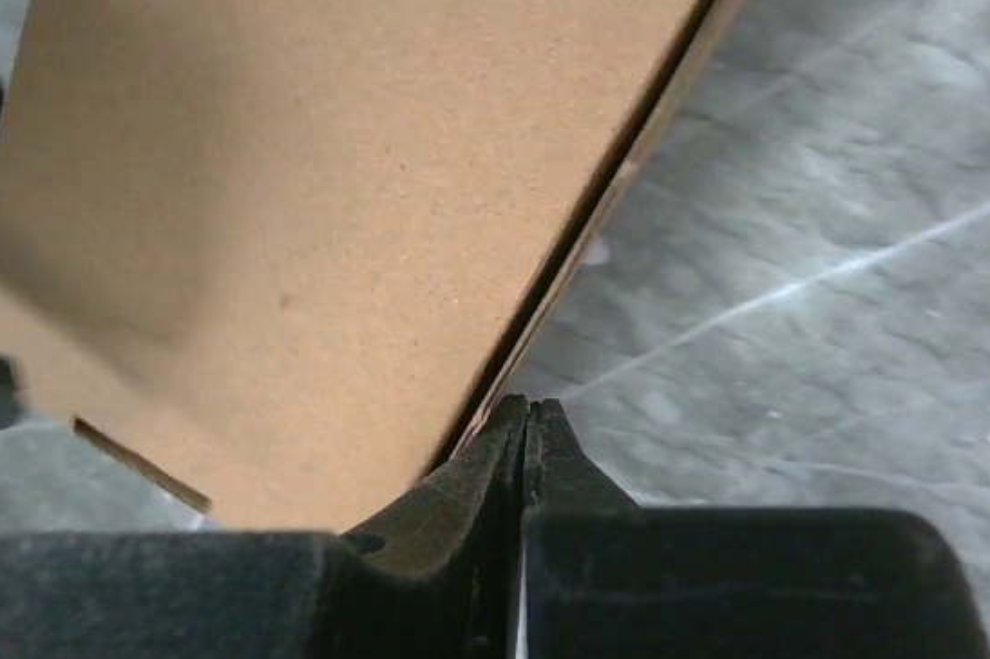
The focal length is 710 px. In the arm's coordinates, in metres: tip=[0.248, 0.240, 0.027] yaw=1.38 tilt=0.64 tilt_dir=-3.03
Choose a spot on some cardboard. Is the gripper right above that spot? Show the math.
Cardboard: pixel (321, 140)
Spot straight below the gripper: (562, 376)
Gap right in the image ~ -0.026 m
Gap up in the image ~ 0.054 m
Image right, in the arm's axes = (cos(yaw), sin(yaw)) = (cos(1.38), sin(1.38)) = (0.190, 0.982)
Image up, in the arm's axes = (-sin(yaw), cos(yaw)) = (-0.982, 0.190)
Move = gap right * image right + gap up * image up = -0.026 * (0.190, 0.982) + 0.054 * (-0.982, 0.190) = (-0.058, -0.015) m
Target = tip + move = (0.248, 0.240) + (-0.058, -0.015) = (0.190, 0.225) m
Distance to move = sqrt((-0.058)**2 + (-0.015)**2) = 0.060 m
Lined up (within 0.02 m)? 0.060 >= 0.02, so no
